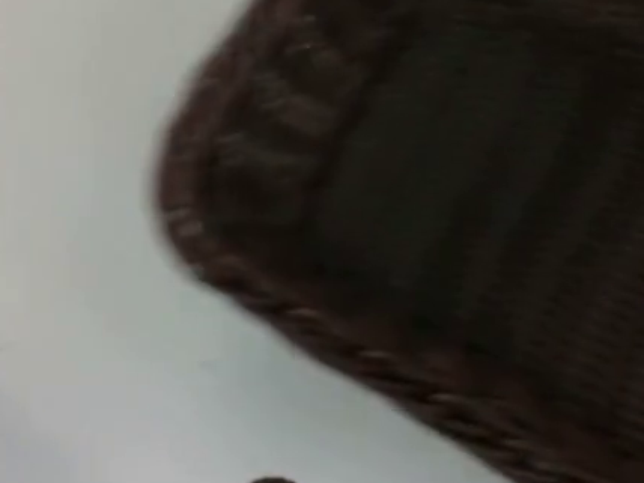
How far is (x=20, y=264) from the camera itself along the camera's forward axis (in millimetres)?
338

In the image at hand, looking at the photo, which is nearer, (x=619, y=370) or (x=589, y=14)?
(x=619, y=370)

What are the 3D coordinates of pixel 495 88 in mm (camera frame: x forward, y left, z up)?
(345, -65, 57)

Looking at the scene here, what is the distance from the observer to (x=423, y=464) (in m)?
0.319

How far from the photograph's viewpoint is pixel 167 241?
0.917ft

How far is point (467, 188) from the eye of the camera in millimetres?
334

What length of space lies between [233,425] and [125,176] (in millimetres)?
102

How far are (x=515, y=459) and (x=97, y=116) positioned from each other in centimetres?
20.2

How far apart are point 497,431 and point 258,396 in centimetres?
9.5

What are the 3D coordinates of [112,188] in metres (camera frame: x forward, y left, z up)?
(0.346, 0.078, 0.020)

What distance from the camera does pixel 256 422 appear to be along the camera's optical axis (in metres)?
0.322

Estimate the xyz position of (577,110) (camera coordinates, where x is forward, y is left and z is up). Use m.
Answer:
(0.344, -0.095, 0.049)

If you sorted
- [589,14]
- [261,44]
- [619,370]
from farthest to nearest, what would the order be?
[589,14], [619,370], [261,44]

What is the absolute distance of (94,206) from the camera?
344mm

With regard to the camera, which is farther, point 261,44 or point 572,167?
point 572,167

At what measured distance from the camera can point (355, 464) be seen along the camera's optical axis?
31.8 cm

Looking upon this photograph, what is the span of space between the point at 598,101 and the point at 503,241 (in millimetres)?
66

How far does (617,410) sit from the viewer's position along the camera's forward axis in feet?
1.030

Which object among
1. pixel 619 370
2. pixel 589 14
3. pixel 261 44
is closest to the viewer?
pixel 261 44

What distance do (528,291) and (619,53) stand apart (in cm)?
9.7

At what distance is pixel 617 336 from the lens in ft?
1.053

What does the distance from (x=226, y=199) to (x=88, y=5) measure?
0.403 ft
